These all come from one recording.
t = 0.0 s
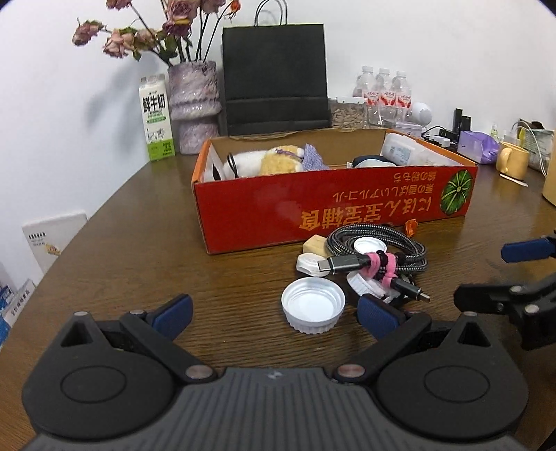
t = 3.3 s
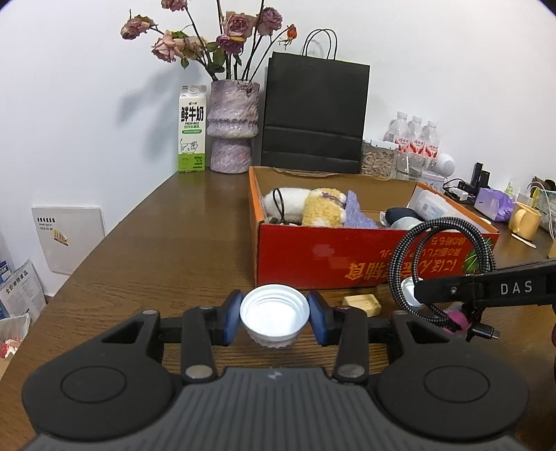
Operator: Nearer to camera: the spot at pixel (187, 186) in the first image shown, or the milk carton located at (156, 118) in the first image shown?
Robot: spot at pixel (187, 186) in the first image shown
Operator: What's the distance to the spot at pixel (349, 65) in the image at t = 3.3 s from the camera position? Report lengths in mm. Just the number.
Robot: 528
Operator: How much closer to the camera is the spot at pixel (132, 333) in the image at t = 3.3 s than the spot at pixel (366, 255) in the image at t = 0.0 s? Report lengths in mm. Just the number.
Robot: 81
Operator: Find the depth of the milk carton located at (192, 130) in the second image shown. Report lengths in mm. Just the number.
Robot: 599
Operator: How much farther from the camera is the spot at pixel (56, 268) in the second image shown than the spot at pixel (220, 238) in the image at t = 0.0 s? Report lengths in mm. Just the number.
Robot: 632
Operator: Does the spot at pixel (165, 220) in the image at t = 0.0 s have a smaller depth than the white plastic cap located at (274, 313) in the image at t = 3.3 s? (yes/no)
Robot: no
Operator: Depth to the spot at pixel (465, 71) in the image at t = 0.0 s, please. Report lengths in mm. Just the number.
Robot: 634
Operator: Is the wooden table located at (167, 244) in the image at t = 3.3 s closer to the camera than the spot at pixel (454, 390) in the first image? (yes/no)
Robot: no
